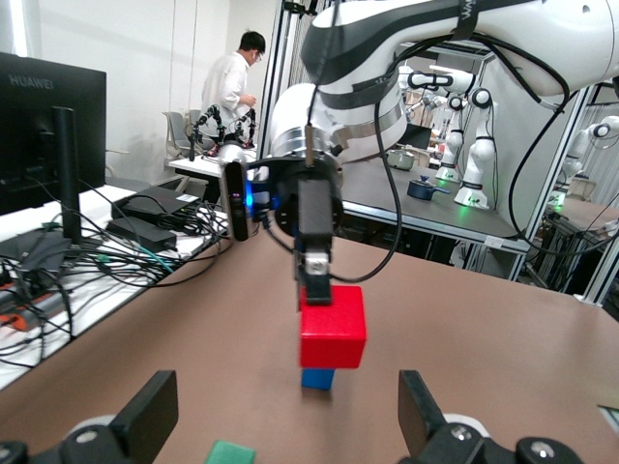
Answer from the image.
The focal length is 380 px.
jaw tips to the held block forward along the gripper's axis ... 8 inches
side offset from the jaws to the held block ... 1 inch to the right
